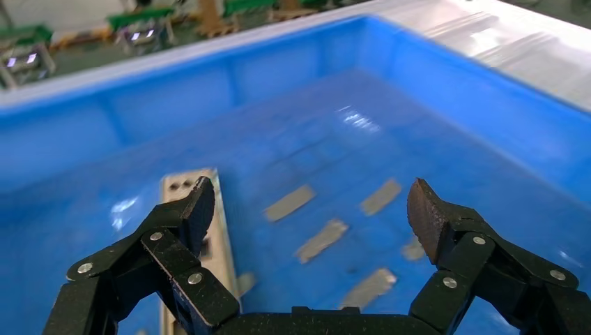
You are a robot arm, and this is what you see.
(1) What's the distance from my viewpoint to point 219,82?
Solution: Estimated at 35.4 centimeters.
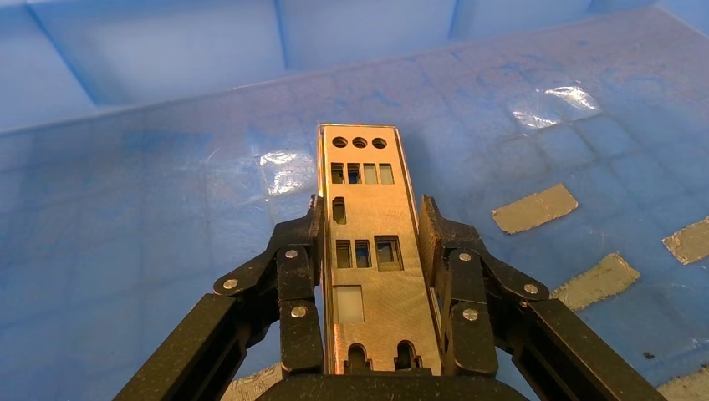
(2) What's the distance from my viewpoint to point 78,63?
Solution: Estimated at 22.7 centimeters.
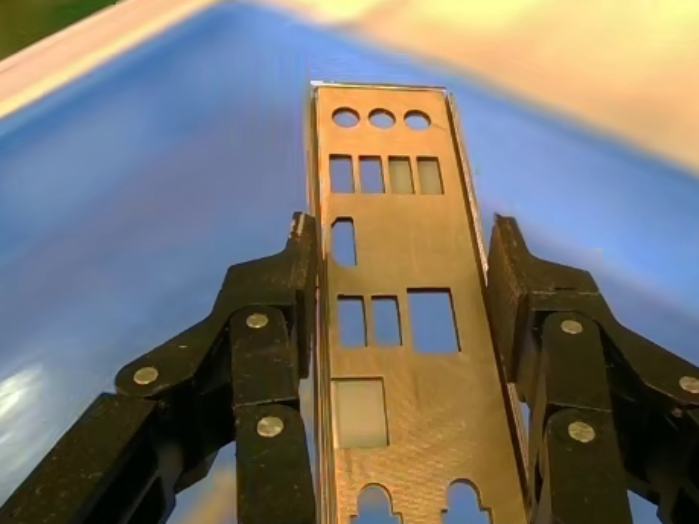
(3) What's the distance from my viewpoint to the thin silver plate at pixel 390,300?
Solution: Estimated at 15.6 centimeters.
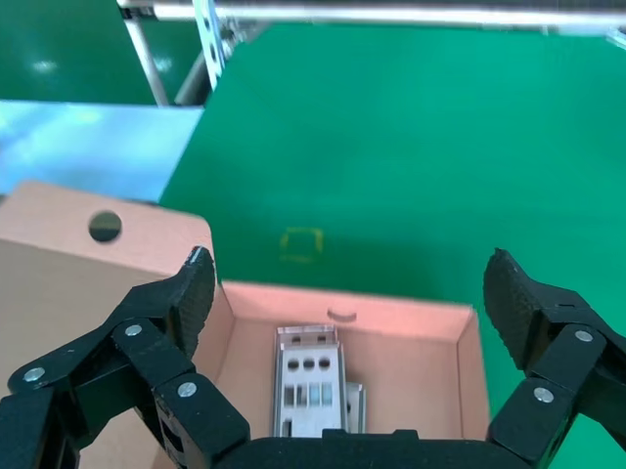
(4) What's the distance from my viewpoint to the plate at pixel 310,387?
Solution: Estimated at 25.2 centimeters.
